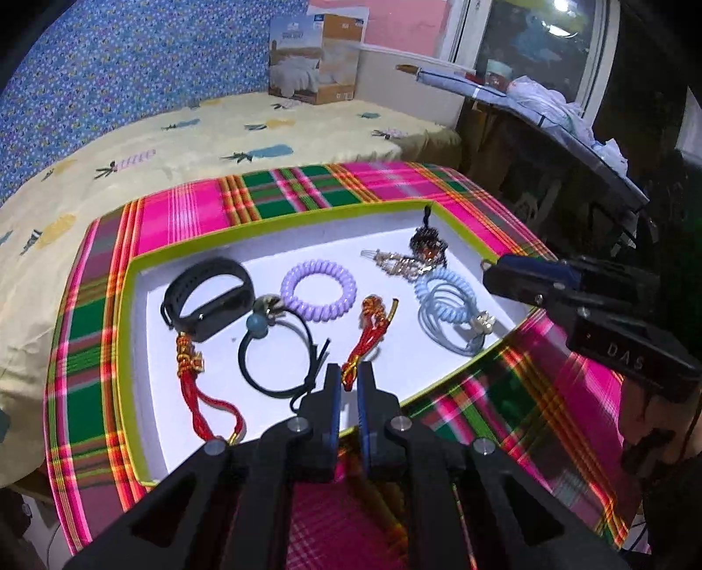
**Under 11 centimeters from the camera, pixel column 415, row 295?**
no

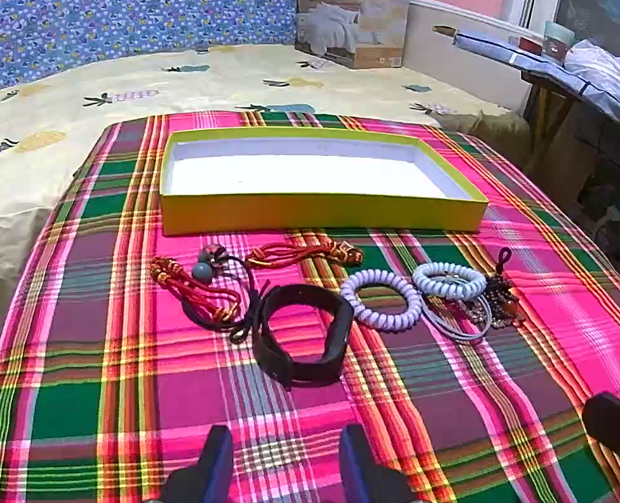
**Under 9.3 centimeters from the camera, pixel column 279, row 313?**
no

